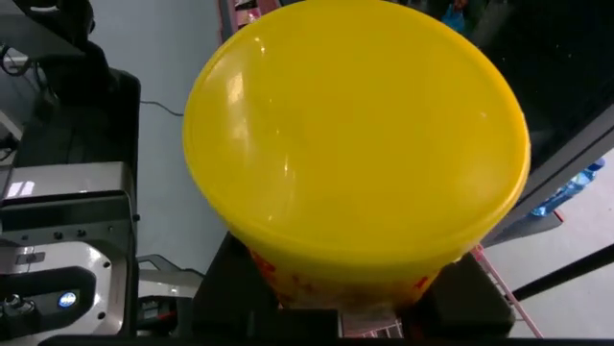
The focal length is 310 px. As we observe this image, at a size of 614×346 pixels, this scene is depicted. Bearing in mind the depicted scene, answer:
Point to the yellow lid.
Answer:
[355,135]

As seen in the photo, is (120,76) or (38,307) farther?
(120,76)

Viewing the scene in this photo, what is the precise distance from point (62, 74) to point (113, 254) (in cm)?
29.0

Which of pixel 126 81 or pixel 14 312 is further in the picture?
pixel 126 81

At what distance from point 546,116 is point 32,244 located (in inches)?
26.74

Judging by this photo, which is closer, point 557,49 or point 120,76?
point 557,49

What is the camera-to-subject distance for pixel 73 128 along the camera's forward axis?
486 millimetres

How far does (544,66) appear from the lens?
0.389 meters

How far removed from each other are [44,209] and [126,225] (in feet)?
0.332

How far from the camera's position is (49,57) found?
44.8cm

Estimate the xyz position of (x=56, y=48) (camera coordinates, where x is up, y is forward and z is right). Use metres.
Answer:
(0.178, 0.439, -0.354)

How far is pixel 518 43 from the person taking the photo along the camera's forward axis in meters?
0.414

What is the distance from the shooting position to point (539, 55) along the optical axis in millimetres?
393

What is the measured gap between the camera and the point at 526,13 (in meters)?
0.378

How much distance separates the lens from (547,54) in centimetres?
38.4

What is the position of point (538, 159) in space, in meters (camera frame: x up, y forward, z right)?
(0.020, 0.418, 0.315)

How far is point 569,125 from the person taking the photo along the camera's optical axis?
0.369 meters

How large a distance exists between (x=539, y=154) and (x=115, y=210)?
0.586m
